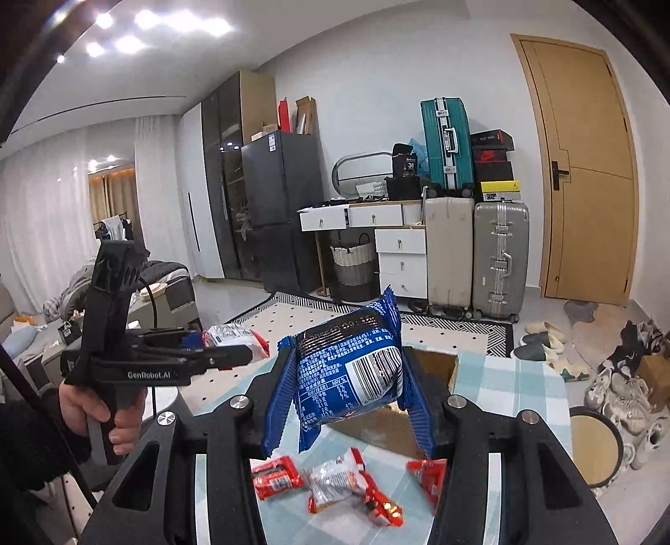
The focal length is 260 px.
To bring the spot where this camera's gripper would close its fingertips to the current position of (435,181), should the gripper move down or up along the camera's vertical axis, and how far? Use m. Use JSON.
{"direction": "up", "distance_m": 0.729}

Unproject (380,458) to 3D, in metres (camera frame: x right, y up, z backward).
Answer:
(0.054, -0.276, -0.351)

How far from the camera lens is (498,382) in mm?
454

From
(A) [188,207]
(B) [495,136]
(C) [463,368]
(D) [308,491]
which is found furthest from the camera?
(A) [188,207]

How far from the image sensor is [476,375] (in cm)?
49.3

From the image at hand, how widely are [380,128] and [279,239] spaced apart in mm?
1337

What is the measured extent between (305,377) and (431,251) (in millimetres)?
1639

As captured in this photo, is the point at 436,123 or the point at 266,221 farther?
the point at 266,221

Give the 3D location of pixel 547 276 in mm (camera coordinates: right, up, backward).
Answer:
(1650, 107, -1638)

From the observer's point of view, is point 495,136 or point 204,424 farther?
point 495,136

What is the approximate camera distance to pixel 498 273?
141.2 centimetres

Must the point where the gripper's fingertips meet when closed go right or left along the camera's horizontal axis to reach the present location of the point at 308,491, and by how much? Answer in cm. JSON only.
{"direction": "left", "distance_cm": 5.9}

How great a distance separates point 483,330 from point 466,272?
39.4 centimetres

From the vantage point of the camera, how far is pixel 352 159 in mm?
2086

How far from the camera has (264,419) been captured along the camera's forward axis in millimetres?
68

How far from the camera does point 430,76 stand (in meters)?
1.491

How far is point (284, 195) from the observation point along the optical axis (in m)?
2.038

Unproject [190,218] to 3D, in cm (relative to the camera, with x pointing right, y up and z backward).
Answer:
(-219.7, 99.9, -305.1)

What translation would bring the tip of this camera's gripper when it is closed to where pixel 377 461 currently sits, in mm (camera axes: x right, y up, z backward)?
(48, -242, -217)

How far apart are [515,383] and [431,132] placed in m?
1.533

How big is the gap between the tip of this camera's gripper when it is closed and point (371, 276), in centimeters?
196.4

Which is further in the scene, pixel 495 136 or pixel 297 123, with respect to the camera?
pixel 297 123

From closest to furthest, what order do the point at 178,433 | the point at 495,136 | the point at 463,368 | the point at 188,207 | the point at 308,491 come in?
the point at 178,433 < the point at 308,491 < the point at 463,368 < the point at 495,136 < the point at 188,207

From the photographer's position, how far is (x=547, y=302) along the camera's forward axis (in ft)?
5.335

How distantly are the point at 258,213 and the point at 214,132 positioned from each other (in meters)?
1.334

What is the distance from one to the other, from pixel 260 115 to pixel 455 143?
2.037 metres

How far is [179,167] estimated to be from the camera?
286.9 centimetres
